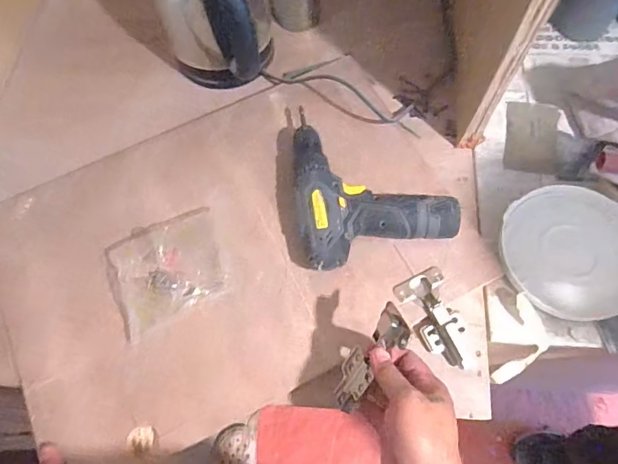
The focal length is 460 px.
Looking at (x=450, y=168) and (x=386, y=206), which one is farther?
(x=450, y=168)

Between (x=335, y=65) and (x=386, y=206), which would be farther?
(x=335, y=65)

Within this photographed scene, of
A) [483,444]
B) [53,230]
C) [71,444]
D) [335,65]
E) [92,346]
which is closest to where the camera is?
[71,444]

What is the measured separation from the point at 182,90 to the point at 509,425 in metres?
1.20

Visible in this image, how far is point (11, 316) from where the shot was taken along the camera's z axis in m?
0.55

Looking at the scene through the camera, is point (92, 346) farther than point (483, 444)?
No

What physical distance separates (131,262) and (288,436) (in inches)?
39.15

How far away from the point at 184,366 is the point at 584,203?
532 mm

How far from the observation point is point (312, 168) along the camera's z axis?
556mm

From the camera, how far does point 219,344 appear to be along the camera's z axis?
0.53 metres

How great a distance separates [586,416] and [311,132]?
1283mm

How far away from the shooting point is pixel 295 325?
53.4cm

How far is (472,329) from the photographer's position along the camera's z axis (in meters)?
0.55

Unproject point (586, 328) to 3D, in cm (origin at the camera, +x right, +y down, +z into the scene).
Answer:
(33.6, 11.7, 55.8)

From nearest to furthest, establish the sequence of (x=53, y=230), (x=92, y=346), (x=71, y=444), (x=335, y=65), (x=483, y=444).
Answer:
(x=71, y=444), (x=92, y=346), (x=53, y=230), (x=335, y=65), (x=483, y=444)

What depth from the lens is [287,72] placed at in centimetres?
70.4

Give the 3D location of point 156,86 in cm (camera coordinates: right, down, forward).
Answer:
(-24.5, -23.2, 73.9)

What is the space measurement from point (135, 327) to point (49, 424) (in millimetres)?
132

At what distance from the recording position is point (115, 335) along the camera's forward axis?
52.5 centimetres

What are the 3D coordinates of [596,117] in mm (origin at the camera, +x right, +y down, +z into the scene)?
(386, -154, 620)

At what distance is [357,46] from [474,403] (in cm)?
50.8

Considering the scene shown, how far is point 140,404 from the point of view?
504 mm

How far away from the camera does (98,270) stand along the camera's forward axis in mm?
561
